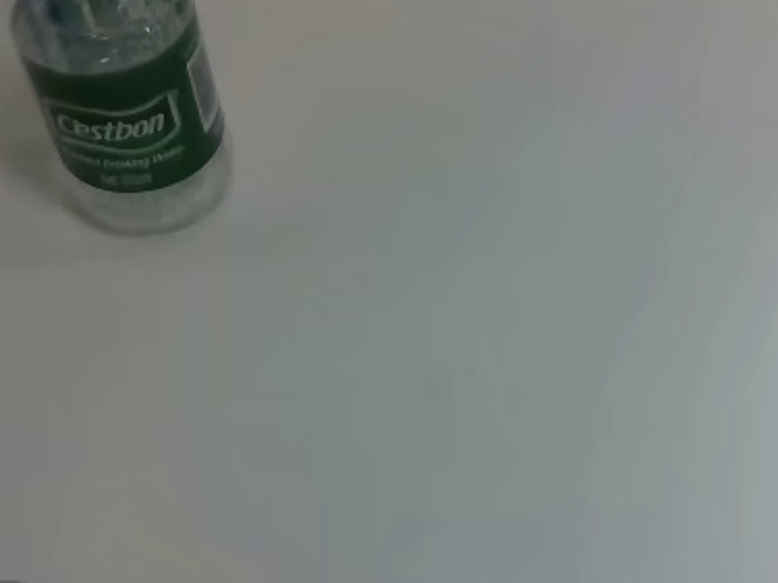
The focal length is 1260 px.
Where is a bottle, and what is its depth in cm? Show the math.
Location: (115, 71)
Endpoints: (23, 68), (196, 11)
Span in pixels = sqrt((196 - 23)^2 + (68 - 11)^2) = 182 px
True span ≈ 5.4 cm
Depth = focal length * true span / span in pixels = 1260 * 5.4 / 182 = 37.4 cm
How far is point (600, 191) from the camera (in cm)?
47.5
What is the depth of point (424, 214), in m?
0.46
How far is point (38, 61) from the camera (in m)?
0.38
